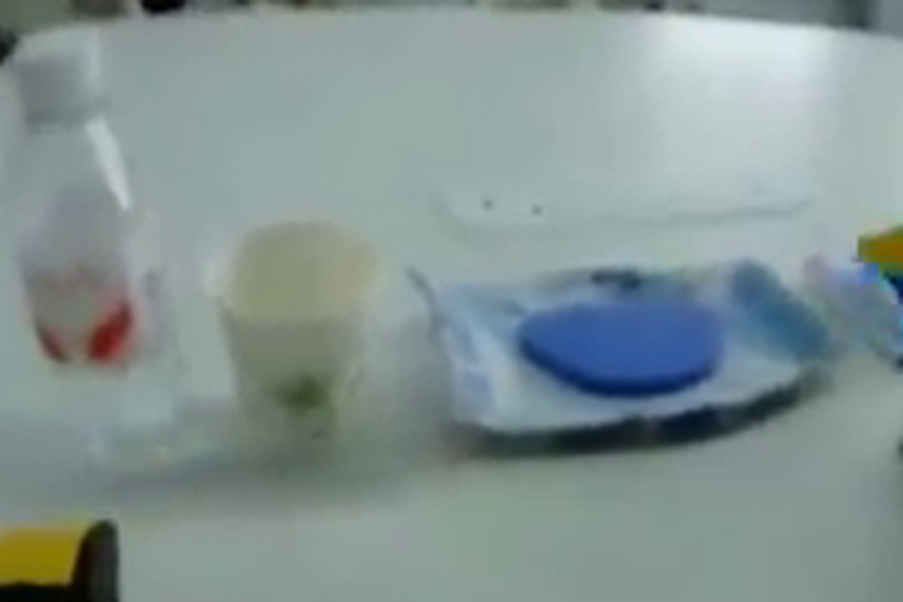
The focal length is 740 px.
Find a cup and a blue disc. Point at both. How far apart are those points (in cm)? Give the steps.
Cup: pixel (292, 288), depth ≈ 30.1 cm
Blue disc: pixel (621, 348), depth ≈ 36.3 cm
Gap across the image ≈ 14.9 cm
Depth gap = 36.3 − 30.1 = 6.2 cm
Straight-line distance = √(gap across the image² + depth gap²) = √(14.9² + 6.2²) = 16.1 cm
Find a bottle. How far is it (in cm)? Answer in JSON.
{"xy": [89, 253], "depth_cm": 21.6}
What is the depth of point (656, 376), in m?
0.34
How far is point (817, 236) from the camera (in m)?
0.52
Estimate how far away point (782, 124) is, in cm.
73.0
